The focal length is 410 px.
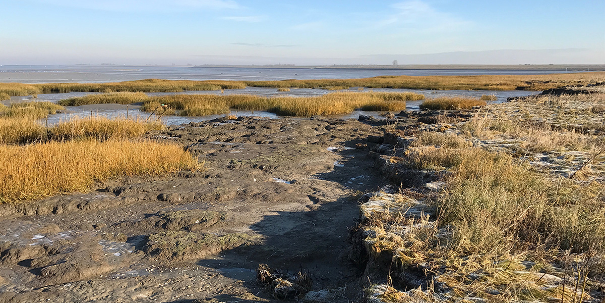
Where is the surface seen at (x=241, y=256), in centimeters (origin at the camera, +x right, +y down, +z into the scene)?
(-75, 128, 497)

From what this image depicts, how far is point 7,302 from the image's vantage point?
3881mm

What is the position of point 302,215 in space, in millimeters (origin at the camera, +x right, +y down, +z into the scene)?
(-4, 1000, 6336)

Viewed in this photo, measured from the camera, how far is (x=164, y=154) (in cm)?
866

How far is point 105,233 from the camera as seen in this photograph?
558 cm

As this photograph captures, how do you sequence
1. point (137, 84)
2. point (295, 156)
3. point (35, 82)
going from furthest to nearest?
point (35, 82), point (137, 84), point (295, 156)

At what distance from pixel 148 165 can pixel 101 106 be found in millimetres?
17997

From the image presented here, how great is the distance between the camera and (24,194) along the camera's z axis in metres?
6.45

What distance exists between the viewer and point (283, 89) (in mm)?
40094

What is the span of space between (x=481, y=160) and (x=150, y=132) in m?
11.1

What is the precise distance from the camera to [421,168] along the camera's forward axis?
751 cm

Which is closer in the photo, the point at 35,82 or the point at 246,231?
the point at 246,231

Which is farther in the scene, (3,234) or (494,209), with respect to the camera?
(3,234)

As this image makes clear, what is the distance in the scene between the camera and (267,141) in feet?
41.1

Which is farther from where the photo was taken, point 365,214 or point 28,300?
point 365,214

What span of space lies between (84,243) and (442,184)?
5087 millimetres

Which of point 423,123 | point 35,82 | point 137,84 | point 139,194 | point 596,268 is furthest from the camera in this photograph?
point 35,82

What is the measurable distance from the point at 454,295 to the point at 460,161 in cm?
445

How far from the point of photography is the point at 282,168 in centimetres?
917

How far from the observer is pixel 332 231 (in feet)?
18.8

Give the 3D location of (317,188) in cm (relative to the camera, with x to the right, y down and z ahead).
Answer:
(28, 70, 774)

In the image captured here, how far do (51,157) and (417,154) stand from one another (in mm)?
6821

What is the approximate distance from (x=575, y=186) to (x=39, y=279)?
6.53 meters
